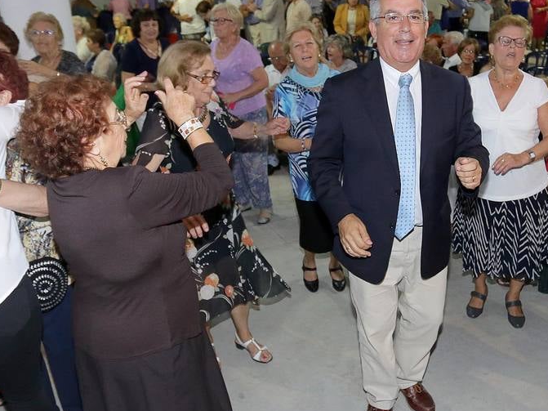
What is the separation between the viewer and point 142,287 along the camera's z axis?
1918mm

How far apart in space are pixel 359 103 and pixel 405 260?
27.1 inches

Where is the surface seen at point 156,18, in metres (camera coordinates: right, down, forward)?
(-0.99, -1.63, 5.27)

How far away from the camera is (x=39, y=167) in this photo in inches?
70.8

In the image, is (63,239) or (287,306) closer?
(63,239)

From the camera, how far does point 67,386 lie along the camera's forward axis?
265 centimetres

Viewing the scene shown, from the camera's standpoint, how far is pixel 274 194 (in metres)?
5.80

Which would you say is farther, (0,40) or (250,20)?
(250,20)

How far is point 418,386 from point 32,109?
6.81ft

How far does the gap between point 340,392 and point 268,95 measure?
12.7 ft

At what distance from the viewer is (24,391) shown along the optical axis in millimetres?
2269

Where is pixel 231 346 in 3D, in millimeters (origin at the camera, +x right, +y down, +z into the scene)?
(-234, 826, 3491)

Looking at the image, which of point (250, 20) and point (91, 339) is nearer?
point (91, 339)

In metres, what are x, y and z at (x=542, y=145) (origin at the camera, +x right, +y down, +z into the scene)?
(1.42, -0.32, 2.92)

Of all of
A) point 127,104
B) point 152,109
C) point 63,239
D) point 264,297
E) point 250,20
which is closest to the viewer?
point 63,239

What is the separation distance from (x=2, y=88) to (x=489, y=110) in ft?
7.42

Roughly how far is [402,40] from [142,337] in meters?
1.44

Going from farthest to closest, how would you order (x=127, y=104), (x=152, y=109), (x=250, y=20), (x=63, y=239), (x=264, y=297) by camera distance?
(x=250, y=20), (x=264, y=297), (x=152, y=109), (x=127, y=104), (x=63, y=239)

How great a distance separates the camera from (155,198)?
1776 millimetres

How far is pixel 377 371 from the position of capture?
8.52ft

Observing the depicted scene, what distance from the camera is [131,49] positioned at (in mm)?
5165

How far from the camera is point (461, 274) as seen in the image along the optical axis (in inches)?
158

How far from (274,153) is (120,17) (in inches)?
224
